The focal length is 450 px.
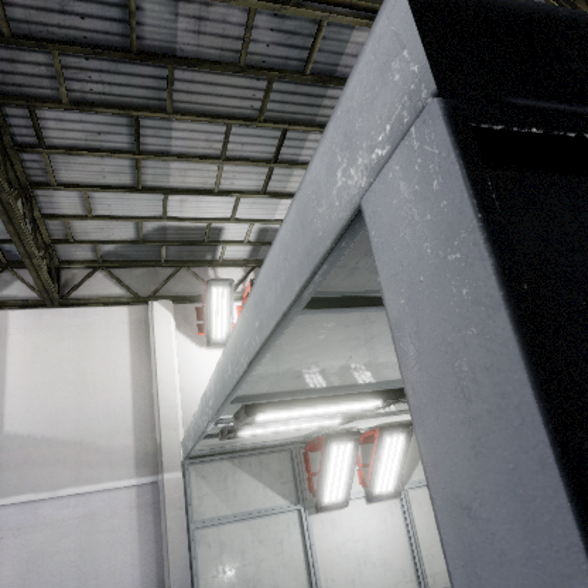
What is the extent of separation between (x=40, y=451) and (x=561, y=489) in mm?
10223

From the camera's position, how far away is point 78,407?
930 cm

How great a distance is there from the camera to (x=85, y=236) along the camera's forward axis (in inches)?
386

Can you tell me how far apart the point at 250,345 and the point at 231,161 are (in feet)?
21.5

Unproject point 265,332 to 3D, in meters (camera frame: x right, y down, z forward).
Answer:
(-0.14, 0.19, 2.09)

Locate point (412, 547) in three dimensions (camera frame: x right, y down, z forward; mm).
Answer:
(2159, 4662, 7952)

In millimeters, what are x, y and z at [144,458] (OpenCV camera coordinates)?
(-3137, 3477, 9227)

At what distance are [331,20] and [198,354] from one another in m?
7.12

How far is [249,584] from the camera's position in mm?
7005

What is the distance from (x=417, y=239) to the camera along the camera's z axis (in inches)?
35.9

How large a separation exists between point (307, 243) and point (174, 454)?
8.84 meters

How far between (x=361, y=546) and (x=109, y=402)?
5.87 m

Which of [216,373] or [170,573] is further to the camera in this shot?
[170,573]

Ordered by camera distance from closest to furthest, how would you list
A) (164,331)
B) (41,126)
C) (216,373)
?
(216,373) → (41,126) → (164,331)

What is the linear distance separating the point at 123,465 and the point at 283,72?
25.8 ft

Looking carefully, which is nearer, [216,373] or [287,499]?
[216,373]

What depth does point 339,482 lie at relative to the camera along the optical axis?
7.66 metres

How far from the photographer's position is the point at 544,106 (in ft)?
3.11

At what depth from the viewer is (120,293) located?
1065cm

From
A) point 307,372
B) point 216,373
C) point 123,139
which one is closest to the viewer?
point 307,372

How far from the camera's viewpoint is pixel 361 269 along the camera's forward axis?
1641mm

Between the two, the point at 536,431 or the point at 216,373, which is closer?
the point at 536,431

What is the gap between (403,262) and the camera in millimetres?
960
